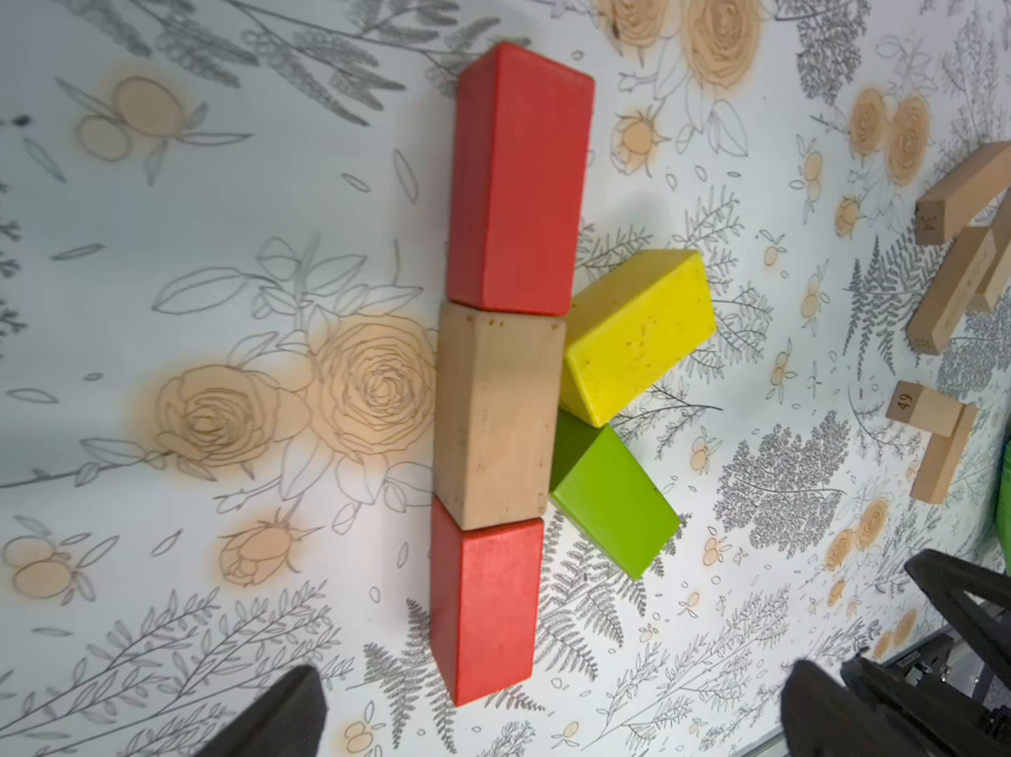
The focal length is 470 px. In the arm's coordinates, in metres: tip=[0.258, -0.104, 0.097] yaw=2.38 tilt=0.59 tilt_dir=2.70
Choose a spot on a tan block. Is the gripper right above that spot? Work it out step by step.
Tan block: pixel (494, 415)
Going straight down, the gripper lands at: (437, 540)
Offset right in the image ≈ 0.015 m
Offset up in the image ≈ 0.038 m
Image right, in the arm's axes = (cos(yaw), sin(yaw)) = (cos(2.38), sin(2.38)) = (-0.724, 0.690)
Image up, in the arm's axes = (-sin(yaw), cos(yaw)) = (-0.690, -0.724)
Move = offset right × image right + offset up × image up = 0.015 × (-0.724, 0.690) + 0.038 × (-0.690, -0.724) = (-0.037, -0.017) m
Target = tip + move = (0.258, -0.104) + (-0.037, -0.017) = (0.221, -0.121) m
Length of the move = √((-0.037)² + (-0.017)²) = 0.041 m
Lined up (within 0.02 m)? 0.041 ≥ 0.02, so no
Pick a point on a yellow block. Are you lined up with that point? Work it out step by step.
Yellow block: pixel (638, 331)
Going straight down, the gripper lands at: (437, 540)
Offset right in the image ≈ 0.065 m
Offset up in the image ≈ 0.056 m
Image right, in the arm's axes = (cos(yaw), sin(yaw)) = (cos(2.38), sin(2.38)) = (-0.724, 0.690)
Image up, in the arm's axes = (-sin(yaw), cos(yaw)) = (-0.690, -0.724)
Move = offset right × image right + offset up × image up = 0.065 × (-0.724, 0.690) + 0.056 × (-0.690, -0.724) = (-0.086, 0.004) m
Target = tip + move = (0.258, -0.104) + (-0.086, 0.004) = (0.172, -0.100) m
Length of the move = √((-0.086)² + 0.004²) = 0.086 m
Lined up (within 0.02 m)? 0.086 ≥ 0.02, so no
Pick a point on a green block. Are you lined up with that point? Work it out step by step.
Green block: pixel (610, 499)
Going straight down, the gripper lands at: (437, 540)
Offset right in the image ≈ 0.058 m
Offset up in the image ≈ 0.003 m
Image right, in the arm's axes = (cos(yaw), sin(yaw)) = (cos(2.38), sin(2.38)) = (-0.724, 0.690)
Image up, in the arm's axes = (-sin(yaw), cos(yaw)) = (-0.690, -0.724)
Move = offset right × image right + offset up × image up = 0.058 × (-0.724, 0.690) + 0.003 × (-0.690, -0.724) = (-0.044, 0.038) m
Target = tip + move = (0.258, -0.104) + (-0.044, 0.038) = (0.214, -0.066) m
Length of the move = √((-0.044)² + 0.038²) = 0.058 m
Lined up (within 0.02 m)? 0.058 ≥ 0.02, so no
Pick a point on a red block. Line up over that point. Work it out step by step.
Red block: pixel (518, 175)
Going straight down, the gripper lands at: (437, 540)
Offset right in the image ≈ 0.023 m
Offset up in the image ≈ 0.096 m
Image right, in the arm's axes = (cos(yaw), sin(yaw)) = (cos(2.38), sin(2.38)) = (-0.724, 0.690)
Image up, in the arm's axes = (-sin(yaw), cos(yaw)) = (-0.690, -0.724)
Move = offset right × image right + offset up × image up = 0.023 × (-0.724, 0.690) + 0.096 × (-0.690, -0.724) = (-0.083, -0.054) m
Target = tip + move = (0.258, -0.104) + (-0.083, -0.054) = (0.175, -0.158) m
Length of the move = √((-0.083)² + (-0.054)²) = 0.099 m
Lined up already (within 0.02 m)? 0.099 ≥ 0.02, so no
